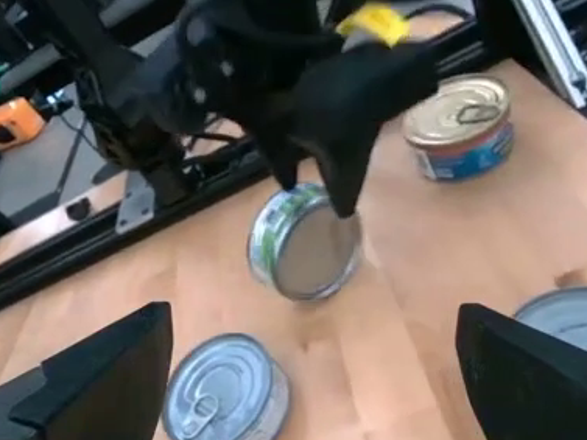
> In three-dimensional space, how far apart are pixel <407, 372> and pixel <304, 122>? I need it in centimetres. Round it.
approximately 17 cm
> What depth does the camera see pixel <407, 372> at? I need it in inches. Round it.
approximately 13 in
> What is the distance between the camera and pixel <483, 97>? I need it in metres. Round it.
approximately 0.41 m
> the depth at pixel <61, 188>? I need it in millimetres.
approximately 3058 mm
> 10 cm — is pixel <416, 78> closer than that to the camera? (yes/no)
no
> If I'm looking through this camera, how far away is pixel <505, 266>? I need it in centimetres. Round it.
approximately 34 cm
